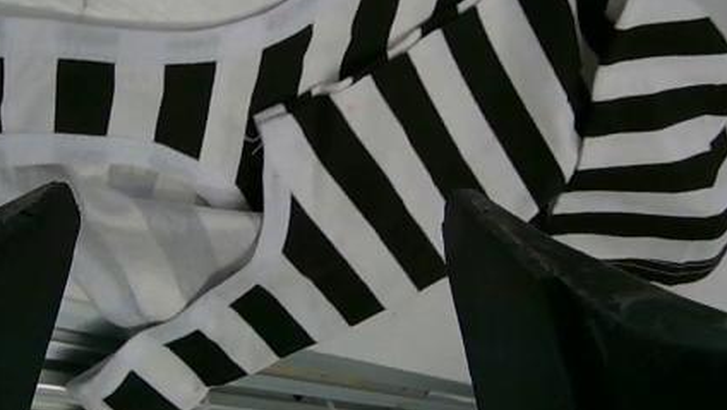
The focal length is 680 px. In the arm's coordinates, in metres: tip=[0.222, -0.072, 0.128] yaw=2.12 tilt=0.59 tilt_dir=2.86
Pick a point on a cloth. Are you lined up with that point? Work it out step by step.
Cloth: at (261, 163)
Where the gripper would land: (126, 35)
Error right in the image ≈ 0.050 m
Error up in the image ≈ -0.066 m
Image right, in the arm's axes = (cos(yaw), sin(yaw)) = (cos(2.12), sin(2.12)) = (-0.522, 0.853)
Image up, in the arm's axes = (-sin(yaw), cos(yaw)) = (-0.853, -0.522)
Move = error right * image right + error up * image up = 0.050 * (-0.522, 0.853) + (-0.066) * (-0.853, -0.522) = (0.030, 0.077) m
New position = tip + move = (0.222, -0.072) + (0.030, 0.077) = (0.252, 0.005) m
Distance to move = sqrt(0.030^2 + 0.077^2) = 0.083 m
Lined up (within 0.02 m)? 0.083 >= 0.02, so no
